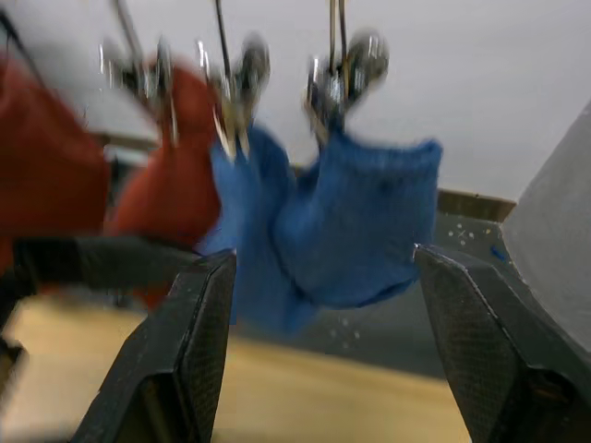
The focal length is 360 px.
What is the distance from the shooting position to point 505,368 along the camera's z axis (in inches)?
2.42

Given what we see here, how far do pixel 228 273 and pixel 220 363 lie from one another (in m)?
0.021

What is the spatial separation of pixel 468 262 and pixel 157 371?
0.068 metres

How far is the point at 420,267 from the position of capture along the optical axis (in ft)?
0.343

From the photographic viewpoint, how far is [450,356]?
0.267 ft

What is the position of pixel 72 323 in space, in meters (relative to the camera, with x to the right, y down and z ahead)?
(-0.193, 0.090, 0.307)

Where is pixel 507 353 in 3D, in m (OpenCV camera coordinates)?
(0.036, 0.023, 0.061)

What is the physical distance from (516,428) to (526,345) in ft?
0.049

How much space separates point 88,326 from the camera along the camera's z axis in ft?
1.001

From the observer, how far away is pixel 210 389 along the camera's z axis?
73mm

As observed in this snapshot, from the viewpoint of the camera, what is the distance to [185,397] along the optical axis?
6.1cm

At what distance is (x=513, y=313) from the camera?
6.6 cm

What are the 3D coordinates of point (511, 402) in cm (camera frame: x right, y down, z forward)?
(3.7, 3.1, 6.1)

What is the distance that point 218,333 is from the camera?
0.080 metres

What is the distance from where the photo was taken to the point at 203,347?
70 millimetres

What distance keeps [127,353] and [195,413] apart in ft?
0.054
